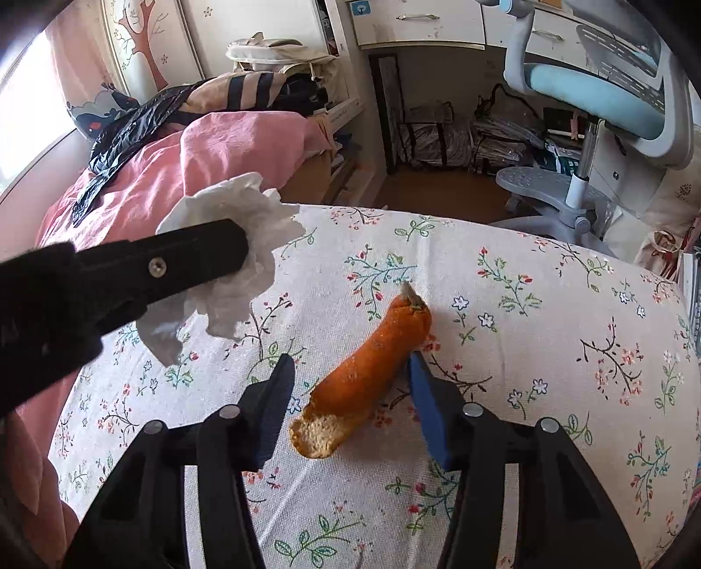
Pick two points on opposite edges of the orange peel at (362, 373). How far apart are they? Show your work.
Real size ≈ 2.4 cm
Edges: (344, 359), (385, 393)
Apparent size = sqrt((385 - 344)^2 + (393 - 359)^2) = 53 px
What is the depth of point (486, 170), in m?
0.984
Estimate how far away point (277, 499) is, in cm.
9.6
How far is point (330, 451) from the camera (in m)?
0.095
